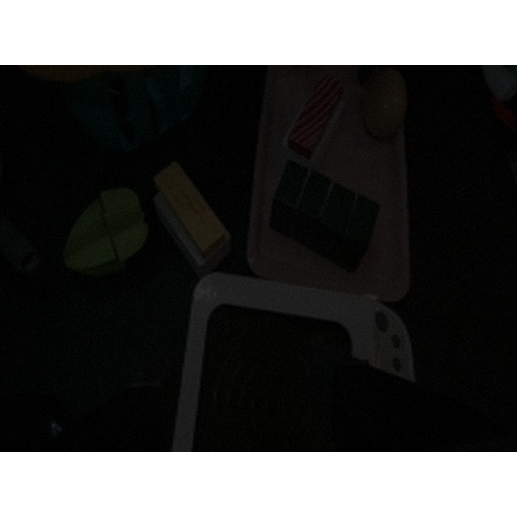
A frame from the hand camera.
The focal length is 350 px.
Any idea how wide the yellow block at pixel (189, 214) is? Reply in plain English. About 4.1 centimeters across.
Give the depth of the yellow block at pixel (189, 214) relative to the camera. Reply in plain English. 31.3 centimeters from the camera.
